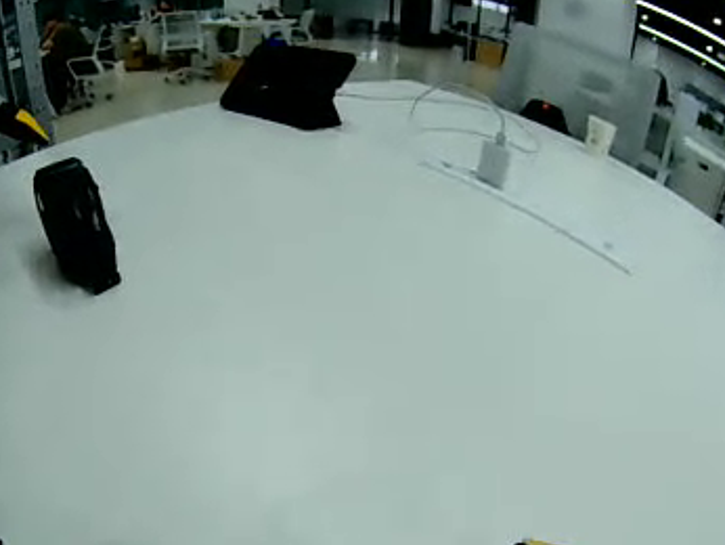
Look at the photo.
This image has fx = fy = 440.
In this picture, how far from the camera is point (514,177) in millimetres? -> around 535 millimetres
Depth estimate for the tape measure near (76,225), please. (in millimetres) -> around 274 millimetres
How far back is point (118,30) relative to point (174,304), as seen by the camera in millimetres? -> around 3764 millimetres
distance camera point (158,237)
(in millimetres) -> around 335 millimetres
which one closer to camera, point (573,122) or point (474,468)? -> point (474,468)
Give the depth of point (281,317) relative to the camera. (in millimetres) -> around 277 millimetres
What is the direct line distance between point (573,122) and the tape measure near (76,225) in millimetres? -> around 1150 millimetres
